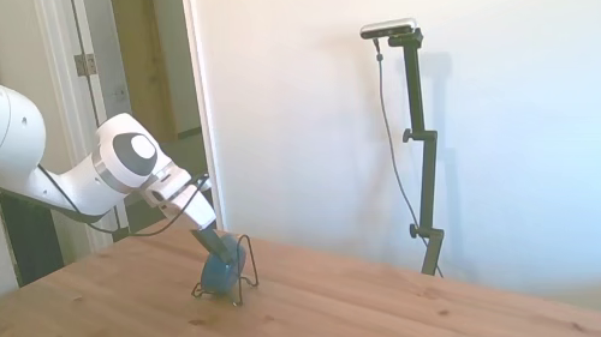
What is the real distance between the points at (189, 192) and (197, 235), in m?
0.140
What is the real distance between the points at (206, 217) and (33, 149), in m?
0.321
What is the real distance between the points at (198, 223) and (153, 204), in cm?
11.5
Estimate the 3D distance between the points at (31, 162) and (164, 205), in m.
0.316
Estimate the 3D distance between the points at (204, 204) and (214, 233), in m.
0.089
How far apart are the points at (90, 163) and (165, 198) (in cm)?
13.8
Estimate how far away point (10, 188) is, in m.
0.669
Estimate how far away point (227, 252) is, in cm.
90.2
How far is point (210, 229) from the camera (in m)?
0.886
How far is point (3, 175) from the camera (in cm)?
61.9
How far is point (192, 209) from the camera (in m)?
0.816
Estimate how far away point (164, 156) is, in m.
0.884
